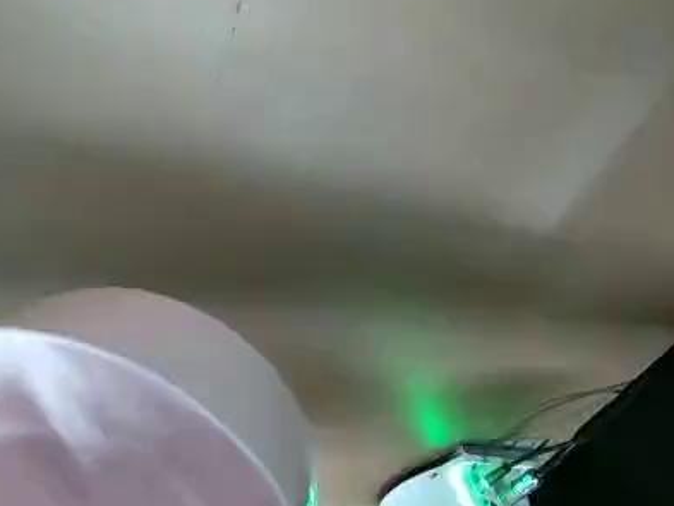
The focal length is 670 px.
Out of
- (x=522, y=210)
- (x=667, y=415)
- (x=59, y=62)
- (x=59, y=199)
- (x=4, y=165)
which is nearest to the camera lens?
(x=59, y=62)

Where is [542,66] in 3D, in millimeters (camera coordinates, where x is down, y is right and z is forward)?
(-120, 133, 437)

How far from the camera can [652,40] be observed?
450 millimetres

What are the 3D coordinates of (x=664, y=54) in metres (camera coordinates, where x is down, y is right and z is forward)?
(-0.136, 0.225, 0.461)

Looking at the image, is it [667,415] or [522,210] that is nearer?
[522,210]

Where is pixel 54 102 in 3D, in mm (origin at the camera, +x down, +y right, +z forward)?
(-79, -149, 358)

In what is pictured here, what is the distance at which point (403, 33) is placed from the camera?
39.2 cm

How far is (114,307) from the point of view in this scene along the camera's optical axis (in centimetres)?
14.6

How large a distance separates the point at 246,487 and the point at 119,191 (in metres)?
0.27

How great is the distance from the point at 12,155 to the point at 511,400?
1.954 ft

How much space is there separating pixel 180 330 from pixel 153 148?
0.27 metres

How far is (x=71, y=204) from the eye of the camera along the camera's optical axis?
40.6 cm

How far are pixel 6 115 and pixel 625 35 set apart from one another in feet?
1.24

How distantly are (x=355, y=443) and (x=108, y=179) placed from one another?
440 mm

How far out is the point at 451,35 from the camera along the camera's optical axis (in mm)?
402

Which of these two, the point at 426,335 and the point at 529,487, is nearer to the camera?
the point at 426,335

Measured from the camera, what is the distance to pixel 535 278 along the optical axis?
60.3 centimetres

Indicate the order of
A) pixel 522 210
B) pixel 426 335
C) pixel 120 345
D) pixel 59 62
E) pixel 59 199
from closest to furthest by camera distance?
pixel 120 345 → pixel 59 62 → pixel 59 199 → pixel 522 210 → pixel 426 335

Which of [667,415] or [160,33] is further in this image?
[667,415]

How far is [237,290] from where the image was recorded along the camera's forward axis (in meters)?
0.50

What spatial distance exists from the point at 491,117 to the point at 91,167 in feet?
0.85

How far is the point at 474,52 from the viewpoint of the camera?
1.362ft

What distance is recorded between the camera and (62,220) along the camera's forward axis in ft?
1.35
